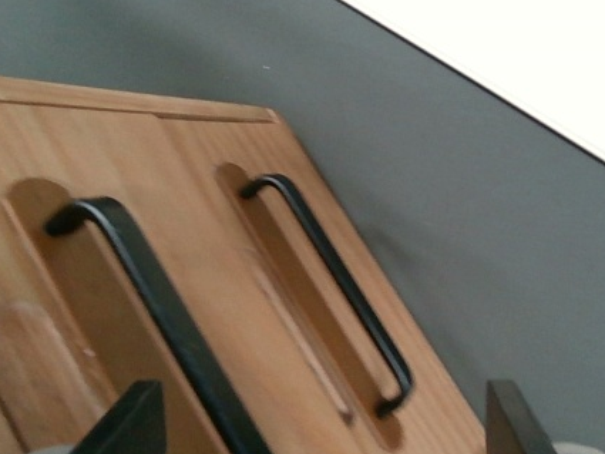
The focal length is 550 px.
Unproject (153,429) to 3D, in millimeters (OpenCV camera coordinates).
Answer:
(-36, 49, 139)

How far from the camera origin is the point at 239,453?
210 millimetres

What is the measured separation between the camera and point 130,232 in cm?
23.0

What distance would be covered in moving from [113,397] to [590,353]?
347 mm

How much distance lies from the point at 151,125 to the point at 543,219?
28.5 cm

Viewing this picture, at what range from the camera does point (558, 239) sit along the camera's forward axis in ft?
1.31

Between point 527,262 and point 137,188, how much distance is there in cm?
29.0

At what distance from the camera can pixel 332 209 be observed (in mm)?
457

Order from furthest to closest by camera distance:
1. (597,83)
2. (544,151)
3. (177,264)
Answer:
(544,151), (597,83), (177,264)

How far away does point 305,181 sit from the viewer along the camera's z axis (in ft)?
1.45

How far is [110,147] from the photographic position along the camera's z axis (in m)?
0.29

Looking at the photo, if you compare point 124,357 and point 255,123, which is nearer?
point 124,357

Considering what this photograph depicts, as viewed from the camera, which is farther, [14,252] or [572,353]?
[572,353]

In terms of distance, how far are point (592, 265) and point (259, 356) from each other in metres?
0.26

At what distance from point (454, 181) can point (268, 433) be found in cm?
25.3

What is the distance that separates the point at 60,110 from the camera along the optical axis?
0.919 feet

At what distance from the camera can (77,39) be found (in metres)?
0.57

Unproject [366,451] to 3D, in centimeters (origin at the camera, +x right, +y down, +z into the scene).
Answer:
(3.6, 12.5, 30.8)

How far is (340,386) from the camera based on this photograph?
32.3cm

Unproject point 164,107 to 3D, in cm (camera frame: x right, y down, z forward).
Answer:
(-8.6, -7.5, 35.0)

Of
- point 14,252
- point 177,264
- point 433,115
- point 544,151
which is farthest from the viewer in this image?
point 433,115

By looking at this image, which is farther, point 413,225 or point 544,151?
point 413,225

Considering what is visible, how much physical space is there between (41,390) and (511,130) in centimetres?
34.6
